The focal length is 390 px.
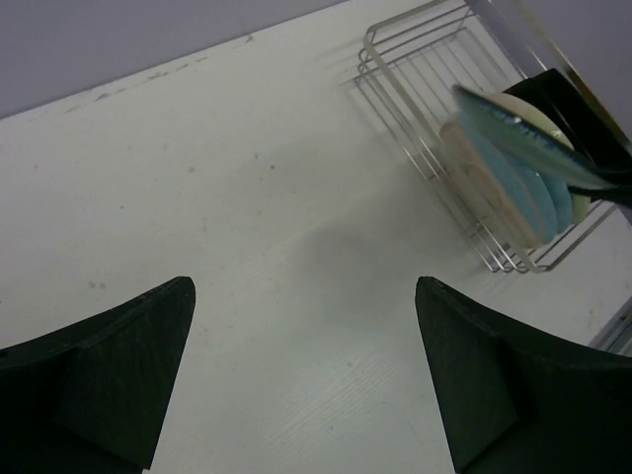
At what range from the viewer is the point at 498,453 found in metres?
0.083

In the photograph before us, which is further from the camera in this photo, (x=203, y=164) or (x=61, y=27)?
(x=203, y=164)

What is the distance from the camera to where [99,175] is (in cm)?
47.7

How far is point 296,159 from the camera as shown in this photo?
21.94 inches

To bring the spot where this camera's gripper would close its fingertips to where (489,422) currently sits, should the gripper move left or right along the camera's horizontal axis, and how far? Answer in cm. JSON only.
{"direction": "right", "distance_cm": 4.4}

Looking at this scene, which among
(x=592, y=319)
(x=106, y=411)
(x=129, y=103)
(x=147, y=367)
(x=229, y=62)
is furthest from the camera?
(x=592, y=319)

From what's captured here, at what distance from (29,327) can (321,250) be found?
1.142 ft

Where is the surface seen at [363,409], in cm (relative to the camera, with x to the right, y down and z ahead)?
(5.7, 21.2, 48.7)

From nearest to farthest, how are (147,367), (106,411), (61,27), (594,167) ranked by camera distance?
1. (106,411)
2. (147,367)
3. (594,167)
4. (61,27)

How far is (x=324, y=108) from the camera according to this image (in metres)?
0.594

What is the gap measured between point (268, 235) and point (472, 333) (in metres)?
0.435

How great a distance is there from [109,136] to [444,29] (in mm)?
608

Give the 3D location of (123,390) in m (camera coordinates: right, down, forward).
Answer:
(-0.049, 0.037, 0.097)

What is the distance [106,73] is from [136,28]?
7.7cm

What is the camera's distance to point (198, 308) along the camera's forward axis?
0.466 metres

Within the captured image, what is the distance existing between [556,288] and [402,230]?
283 mm

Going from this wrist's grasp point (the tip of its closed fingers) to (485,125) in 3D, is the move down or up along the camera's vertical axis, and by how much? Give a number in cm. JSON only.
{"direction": "up", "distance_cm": 10.5}

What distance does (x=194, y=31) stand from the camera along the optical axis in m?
0.519

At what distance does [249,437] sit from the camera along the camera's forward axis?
17.40 inches

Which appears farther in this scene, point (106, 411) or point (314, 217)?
point (314, 217)

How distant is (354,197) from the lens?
0.565m

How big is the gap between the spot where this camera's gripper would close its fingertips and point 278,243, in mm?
370

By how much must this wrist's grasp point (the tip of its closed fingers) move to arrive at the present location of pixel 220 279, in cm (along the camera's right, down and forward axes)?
(-11.6, 3.1, 33.3)

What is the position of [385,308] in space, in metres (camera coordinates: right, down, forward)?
(0.092, 0.091, 0.532)

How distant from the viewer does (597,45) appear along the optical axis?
2.119ft

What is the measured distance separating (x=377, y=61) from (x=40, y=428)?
59.1cm

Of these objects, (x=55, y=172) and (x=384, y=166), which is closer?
(x=55, y=172)
